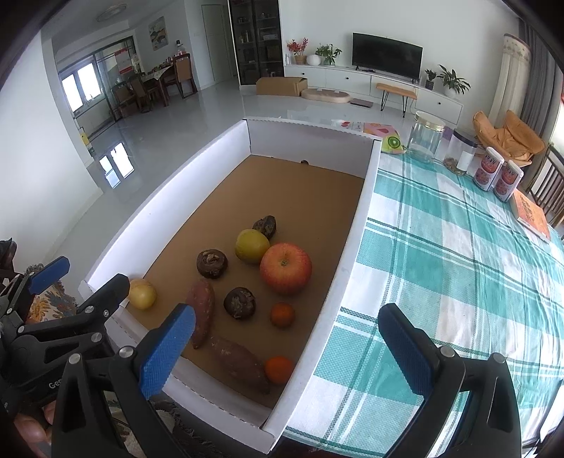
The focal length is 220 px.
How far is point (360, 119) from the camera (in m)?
1.806
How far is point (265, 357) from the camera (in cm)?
24.2
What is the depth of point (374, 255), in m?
0.324
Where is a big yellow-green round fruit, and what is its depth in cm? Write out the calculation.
Location: (251, 243)
Edge pixels: (241, 260), (259, 232)
Span in the image = √((259 − 241)² + (260 − 232)²) = 33 px
Actual span ≈ 4.8 cm
Distance from the camera = focal length × actual span / span in the image = 220 × 4.8 / 33 = 32.0 cm
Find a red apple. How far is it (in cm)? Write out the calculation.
Location: (284, 264)
Edge pixels: (267, 249), (304, 286)
Span in the image = √((304 − 267)² + (286 − 249)²) = 52 px
Actual span ≈ 6.5 cm
Distance from the camera = focal length × actual span / span in the image = 220 × 6.5 / 52 = 27.5 cm
